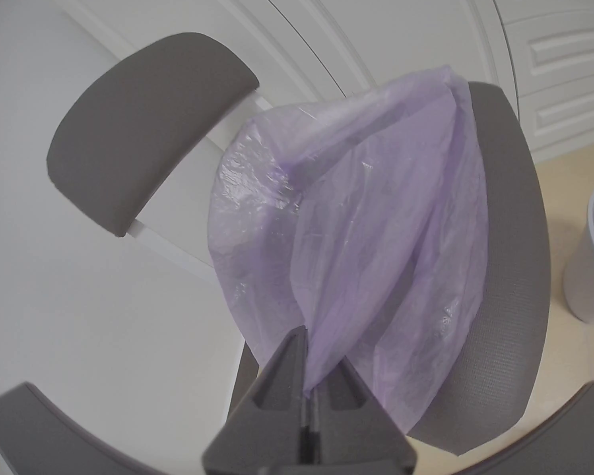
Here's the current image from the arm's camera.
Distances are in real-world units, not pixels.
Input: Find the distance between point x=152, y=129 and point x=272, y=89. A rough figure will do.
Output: approx. 31 cm
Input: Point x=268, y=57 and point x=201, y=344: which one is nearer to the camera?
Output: point x=268, y=57
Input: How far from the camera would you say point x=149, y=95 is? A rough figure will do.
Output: approx. 24 cm
